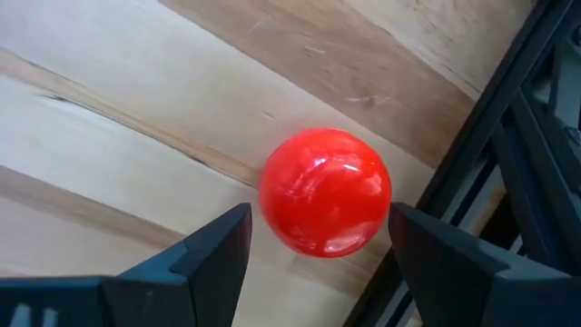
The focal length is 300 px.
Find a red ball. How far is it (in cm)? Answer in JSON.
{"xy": [325, 184], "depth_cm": 10.5}
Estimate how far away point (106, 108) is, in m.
0.117
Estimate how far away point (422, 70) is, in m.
0.147
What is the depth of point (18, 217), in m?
0.118
